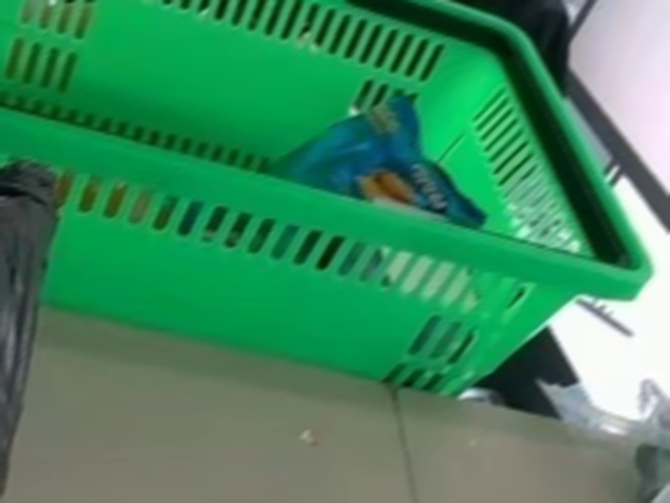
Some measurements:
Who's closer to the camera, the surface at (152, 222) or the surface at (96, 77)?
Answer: Should be the surface at (152, 222).
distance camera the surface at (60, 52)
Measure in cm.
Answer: It's roughly 66.9 cm from the lens.
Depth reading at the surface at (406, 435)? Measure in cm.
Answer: 51.0 cm from the camera.
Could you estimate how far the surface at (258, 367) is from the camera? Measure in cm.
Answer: Looks like 49.8 cm.
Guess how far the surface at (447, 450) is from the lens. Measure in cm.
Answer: Approximately 51.3 cm.
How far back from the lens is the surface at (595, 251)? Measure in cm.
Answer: Looks like 53.0 cm.
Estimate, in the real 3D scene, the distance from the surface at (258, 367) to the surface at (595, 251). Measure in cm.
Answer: About 18.9 cm apart.
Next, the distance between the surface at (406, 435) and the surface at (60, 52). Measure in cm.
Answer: That's roughly 36.5 cm.
